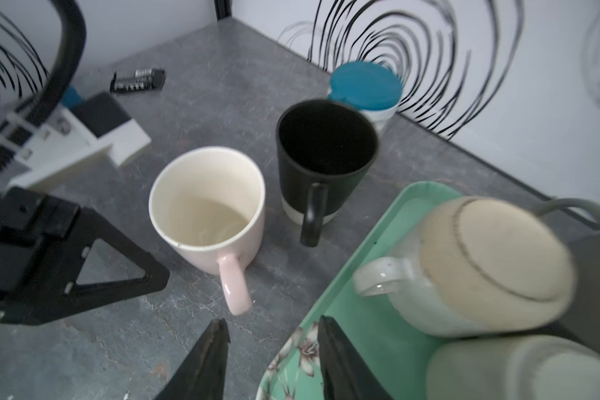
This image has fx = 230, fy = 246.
(1) After flipping this image so left swaps with right, is the pale mug near 515,369 on the right or left?
A. left
B. right
Solution: A.
(2) Taking image rows numbered from the top, is the row of the pale mug near 515,369 minus the row of the beige mug near 473,265 negative or positive?
A. positive
B. negative
Solution: A.
(3) Are both of these false from the camera's view: 'the beige mug near 473,265 is right of the gripper' and 'the gripper is left of the beige mug near 473,265'?
A. yes
B. no
Solution: B.
